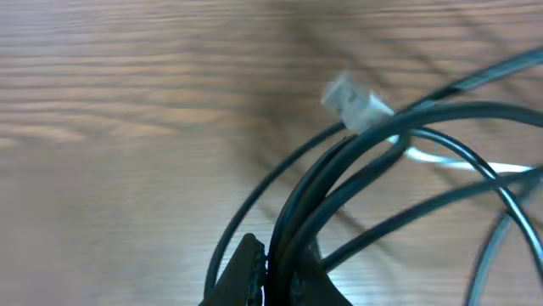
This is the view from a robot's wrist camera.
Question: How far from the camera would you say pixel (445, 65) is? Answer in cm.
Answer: about 22.4 cm

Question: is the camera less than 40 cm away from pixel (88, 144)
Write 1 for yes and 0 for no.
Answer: 1

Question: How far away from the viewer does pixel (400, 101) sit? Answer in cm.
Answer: about 22.3 cm

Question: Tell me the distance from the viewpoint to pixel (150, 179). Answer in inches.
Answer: about 9.0 in

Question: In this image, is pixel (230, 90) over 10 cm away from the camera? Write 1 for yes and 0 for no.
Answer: 1

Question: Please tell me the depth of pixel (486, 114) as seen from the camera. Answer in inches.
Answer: about 8.5 in

